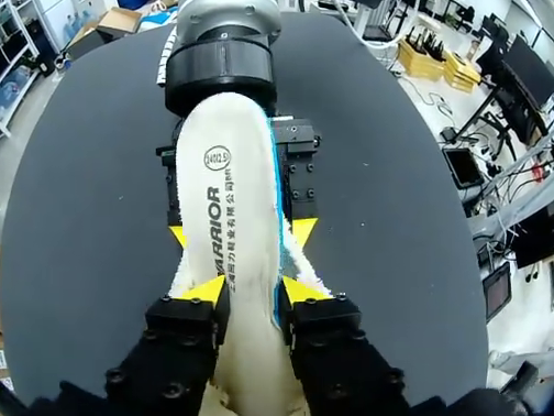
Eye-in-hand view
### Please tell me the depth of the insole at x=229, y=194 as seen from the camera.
roughly 9.4 centimetres

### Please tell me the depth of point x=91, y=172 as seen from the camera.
roughly 21.8 centimetres

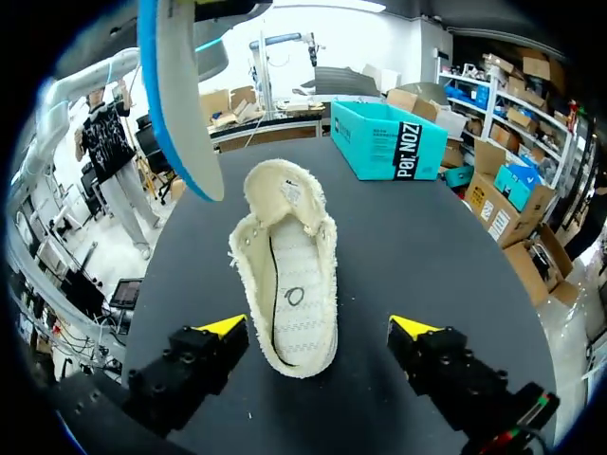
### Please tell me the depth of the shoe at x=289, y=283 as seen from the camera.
roughly 22.3 centimetres

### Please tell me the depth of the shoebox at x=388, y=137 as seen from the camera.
roughly 35.1 centimetres

